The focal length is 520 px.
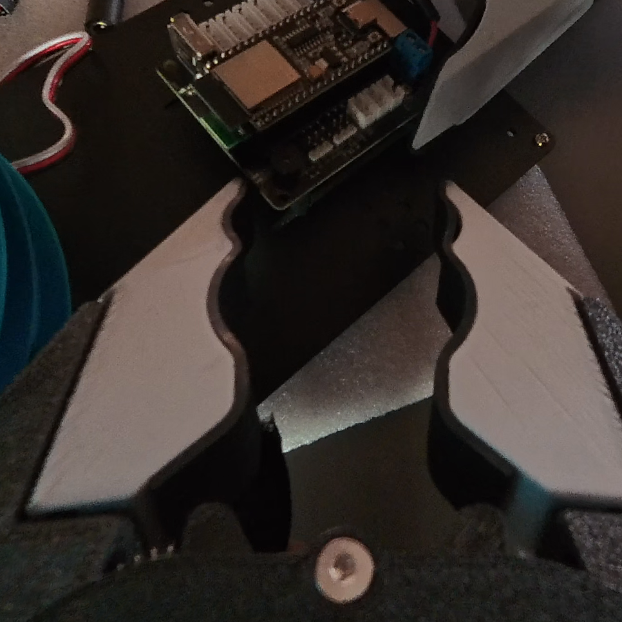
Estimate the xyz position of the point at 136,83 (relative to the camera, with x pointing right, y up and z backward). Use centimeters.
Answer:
(-5.7, 7.7, -16.7)

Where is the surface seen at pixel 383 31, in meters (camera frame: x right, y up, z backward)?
(0.022, 0.085, -0.143)

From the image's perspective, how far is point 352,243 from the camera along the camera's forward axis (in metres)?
0.160

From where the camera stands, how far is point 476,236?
105 mm

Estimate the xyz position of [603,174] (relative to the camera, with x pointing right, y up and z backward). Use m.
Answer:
(0.111, 0.052, -0.181)

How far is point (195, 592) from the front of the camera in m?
0.056

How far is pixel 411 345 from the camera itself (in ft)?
0.530

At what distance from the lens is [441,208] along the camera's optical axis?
12.4 centimetres

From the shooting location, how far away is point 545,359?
7.9cm

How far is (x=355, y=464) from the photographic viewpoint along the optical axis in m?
0.156

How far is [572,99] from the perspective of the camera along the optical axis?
18.8 centimetres

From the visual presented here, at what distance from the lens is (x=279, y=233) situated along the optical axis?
0.523 feet
